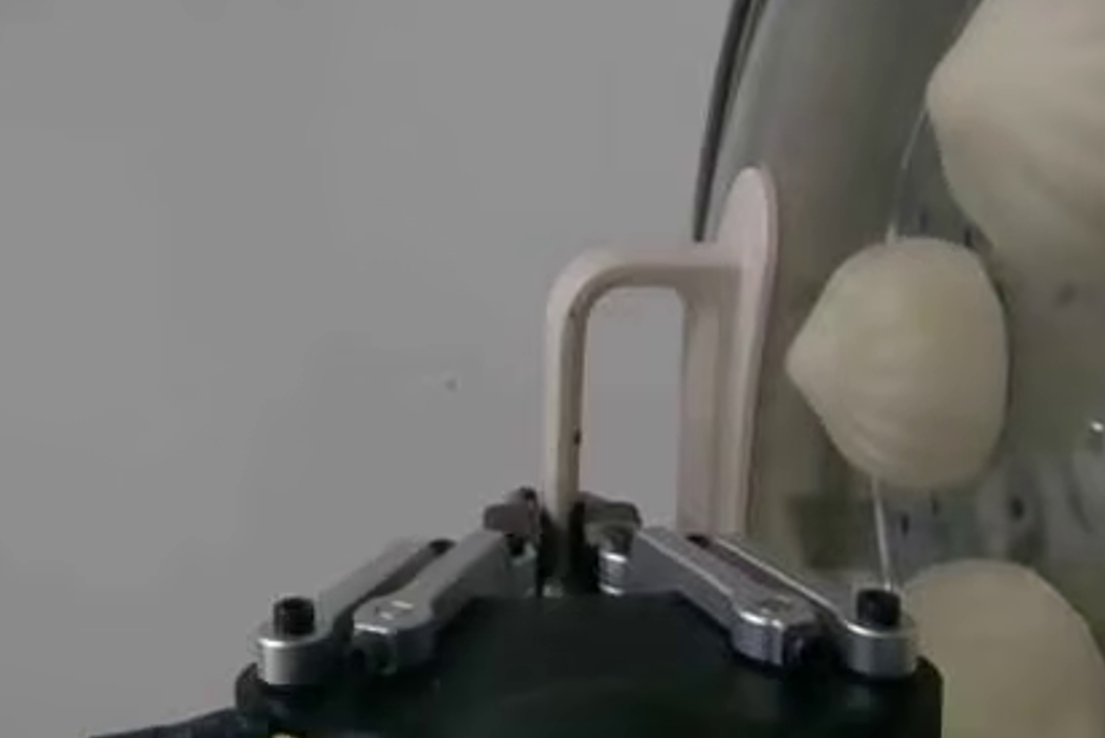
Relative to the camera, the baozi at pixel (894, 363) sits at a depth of 25 centimeters.
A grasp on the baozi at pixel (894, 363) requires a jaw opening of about 6 centimeters.
